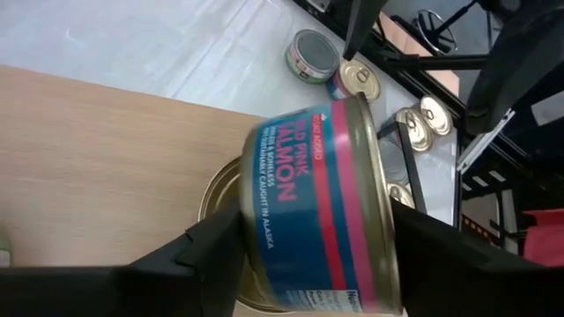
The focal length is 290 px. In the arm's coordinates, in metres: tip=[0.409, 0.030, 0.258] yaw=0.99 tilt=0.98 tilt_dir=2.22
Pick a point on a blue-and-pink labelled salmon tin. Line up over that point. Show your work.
Blue-and-pink labelled salmon tin: pixel (317, 177)
Where the gripper would land: (311, 211)
Error right in the image ≈ -0.014 m, after correcting for the viewing angle (in raw pixels, the point is right of the landing spot)
Error up in the image ≈ -0.001 m
Image right, in the arm's axes = (cos(yaw), sin(yaw)) = (cos(0.99), sin(0.99)) = (0.549, 0.836)
Image up, in the arm's axes = (-sin(yaw), cos(yaw)) = (-0.836, 0.549)
Move = error right · image right + error up · image up = -0.014 · (0.549, 0.836) + (-0.001) · (-0.836, 0.549) = (-0.007, -0.012) m
Goal = tip + move = (0.409, 0.030) + (-0.007, -0.012) = (0.402, 0.018) m
Length of the move = √((-0.007)² + (-0.012)²) = 0.014 m
Lined up before moving (within 0.02 m)? 0.014 < 0.02, so yes
